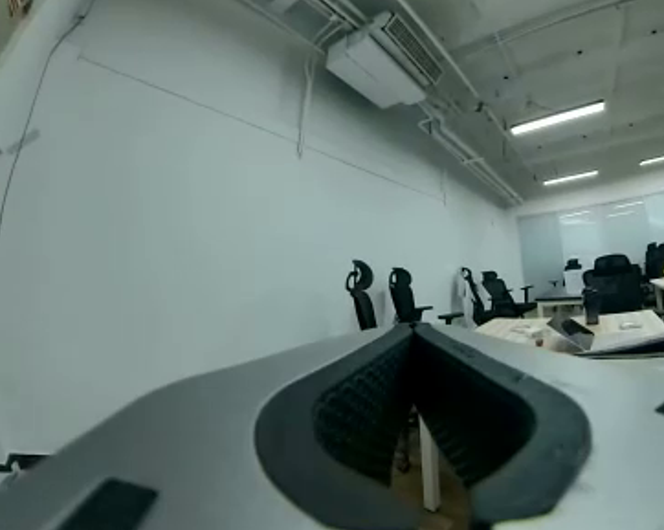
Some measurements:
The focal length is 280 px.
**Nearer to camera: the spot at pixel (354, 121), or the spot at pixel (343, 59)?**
The spot at pixel (343, 59).

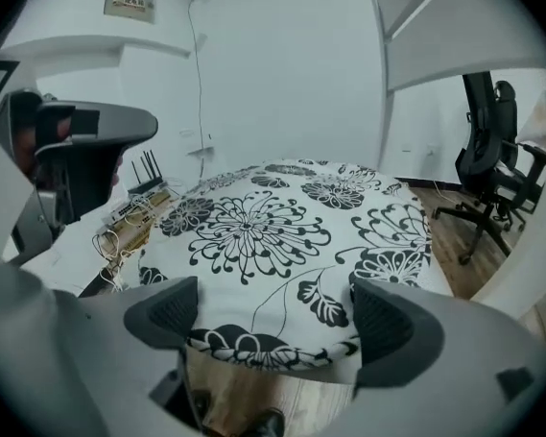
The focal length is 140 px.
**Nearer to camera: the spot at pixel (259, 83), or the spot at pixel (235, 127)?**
The spot at pixel (259, 83).

